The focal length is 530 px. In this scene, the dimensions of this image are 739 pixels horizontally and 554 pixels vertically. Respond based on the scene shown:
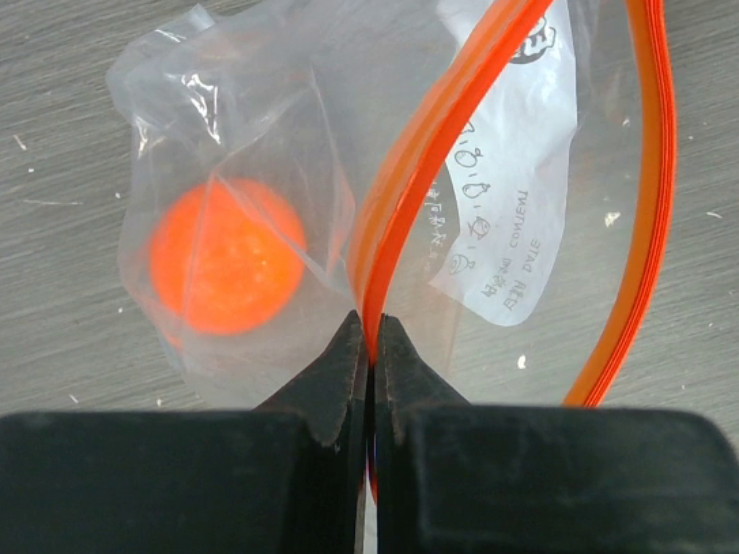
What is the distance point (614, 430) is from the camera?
0.112 ft

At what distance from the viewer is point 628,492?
0.032 m

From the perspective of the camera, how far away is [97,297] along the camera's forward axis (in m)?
0.343

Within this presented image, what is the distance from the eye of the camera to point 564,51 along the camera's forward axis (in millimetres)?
312

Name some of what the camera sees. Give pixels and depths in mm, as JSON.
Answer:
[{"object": "zip-top bag", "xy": [268, 83], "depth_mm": 319}]

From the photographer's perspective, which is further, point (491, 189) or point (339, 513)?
point (491, 189)

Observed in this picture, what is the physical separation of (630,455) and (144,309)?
0.349m

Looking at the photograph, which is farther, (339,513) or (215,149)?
(215,149)

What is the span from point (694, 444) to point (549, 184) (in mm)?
312

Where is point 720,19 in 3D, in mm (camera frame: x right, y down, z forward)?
(210, -154, 309)

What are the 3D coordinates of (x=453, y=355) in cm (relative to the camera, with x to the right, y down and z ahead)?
(5.4, 5.1, 34.5)

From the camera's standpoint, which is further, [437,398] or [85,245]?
[85,245]

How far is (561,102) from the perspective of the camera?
1.039 ft

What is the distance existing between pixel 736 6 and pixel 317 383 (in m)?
0.360

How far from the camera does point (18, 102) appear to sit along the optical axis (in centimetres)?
32.3

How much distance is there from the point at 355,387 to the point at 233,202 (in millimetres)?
256

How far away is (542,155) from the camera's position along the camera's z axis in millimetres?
322

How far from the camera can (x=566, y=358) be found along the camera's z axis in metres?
0.344
